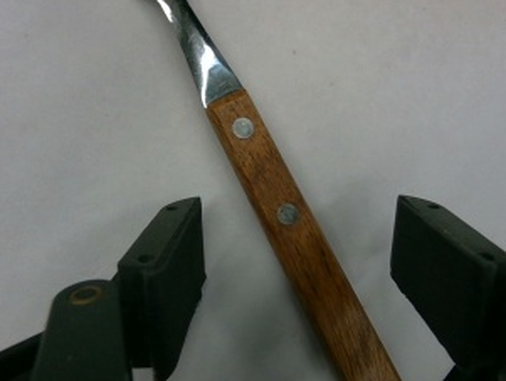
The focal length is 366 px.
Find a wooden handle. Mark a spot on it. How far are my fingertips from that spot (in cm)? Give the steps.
Where the fingertips would meet: at (301, 221), depth ~ 11.4 cm
Wooden handle: at (293, 248), depth ~ 10.5 cm
Forward = object depth - fingertip depth = 10.5 - 11.4 = -0.9 cm
Right of the fingertips ~ -0.3 cm
Down from the fingertips ~ 0.7 cm
Total distance = sqrt(forward**2 + right**2 + down**2) = sqrt((-0.9)**2 + (-0.3)**2 + 0.7**2) = 1.2 cm
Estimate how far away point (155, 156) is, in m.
0.112
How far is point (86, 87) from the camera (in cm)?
11.1
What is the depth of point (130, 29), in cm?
11.4
